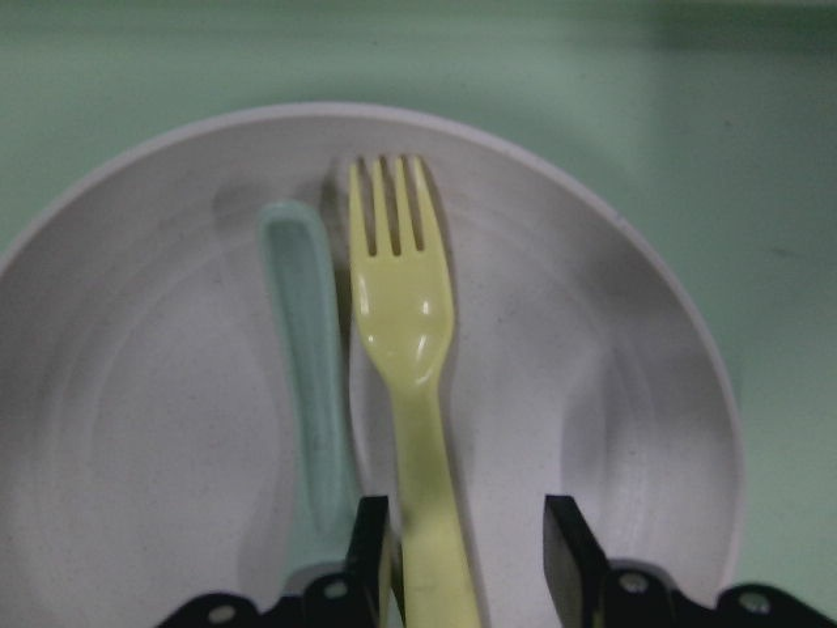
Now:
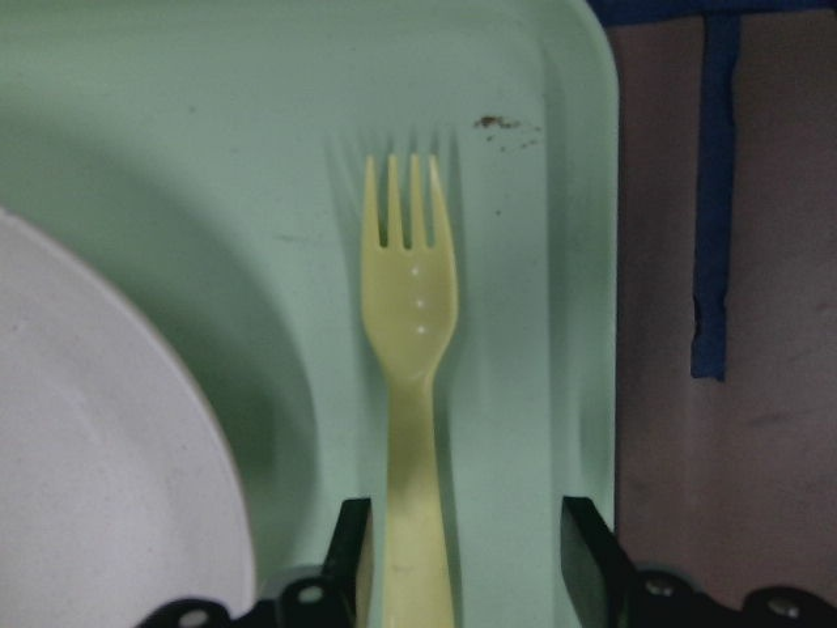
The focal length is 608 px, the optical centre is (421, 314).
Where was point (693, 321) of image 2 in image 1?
out of view
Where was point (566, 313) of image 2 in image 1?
out of view
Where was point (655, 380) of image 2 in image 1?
out of view
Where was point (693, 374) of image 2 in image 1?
out of view
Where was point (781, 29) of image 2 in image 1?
out of view
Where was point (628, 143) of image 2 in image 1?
out of view
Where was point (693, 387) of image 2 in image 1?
out of view
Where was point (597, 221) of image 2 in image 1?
out of view
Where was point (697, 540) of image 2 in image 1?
out of view
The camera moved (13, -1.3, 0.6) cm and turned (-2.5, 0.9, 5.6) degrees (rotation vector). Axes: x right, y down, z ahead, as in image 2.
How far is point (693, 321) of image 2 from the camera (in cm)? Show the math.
In image 1: out of view, so can't triangulate
Depth by eye ≈ 17.5 cm
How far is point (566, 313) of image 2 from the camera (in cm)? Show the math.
In image 1: out of view, so can't triangulate
Depth by eye ≈ 17.0 cm
